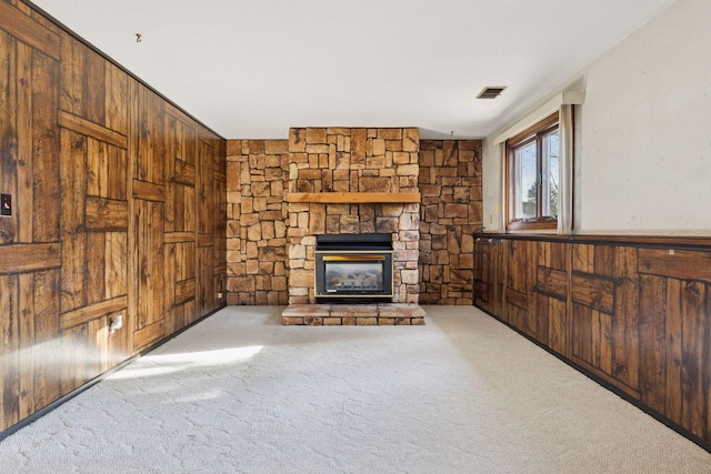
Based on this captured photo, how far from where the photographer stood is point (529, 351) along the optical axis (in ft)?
10.6

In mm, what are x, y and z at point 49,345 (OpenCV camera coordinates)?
(-1743, 620, 2199)

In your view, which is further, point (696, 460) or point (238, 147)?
point (238, 147)

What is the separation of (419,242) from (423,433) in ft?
11.5

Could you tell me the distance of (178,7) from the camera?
213 cm

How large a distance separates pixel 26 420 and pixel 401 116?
12.6 ft

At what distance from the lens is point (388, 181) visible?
4641 millimetres

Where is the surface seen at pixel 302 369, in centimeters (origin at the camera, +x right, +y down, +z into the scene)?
(-39, 98, 285)

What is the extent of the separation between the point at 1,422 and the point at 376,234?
3.59 m

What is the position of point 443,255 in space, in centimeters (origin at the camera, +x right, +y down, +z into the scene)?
(121, 26, 530)

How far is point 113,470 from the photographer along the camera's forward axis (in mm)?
1643

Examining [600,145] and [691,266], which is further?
[600,145]

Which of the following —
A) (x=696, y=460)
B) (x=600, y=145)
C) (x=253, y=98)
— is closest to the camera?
(x=696, y=460)

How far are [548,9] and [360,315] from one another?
3130 millimetres

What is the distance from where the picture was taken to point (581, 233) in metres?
2.96

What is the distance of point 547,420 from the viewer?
2053 mm

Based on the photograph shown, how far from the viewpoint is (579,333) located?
9.18 ft

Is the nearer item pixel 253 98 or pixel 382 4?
pixel 382 4

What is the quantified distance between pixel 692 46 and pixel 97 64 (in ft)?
11.7

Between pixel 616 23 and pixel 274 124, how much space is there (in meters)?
3.39

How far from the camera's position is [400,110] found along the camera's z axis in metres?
3.97

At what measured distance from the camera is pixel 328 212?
4676 mm

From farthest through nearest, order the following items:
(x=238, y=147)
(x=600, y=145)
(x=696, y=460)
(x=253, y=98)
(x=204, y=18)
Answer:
(x=238, y=147) → (x=253, y=98) → (x=600, y=145) → (x=204, y=18) → (x=696, y=460)
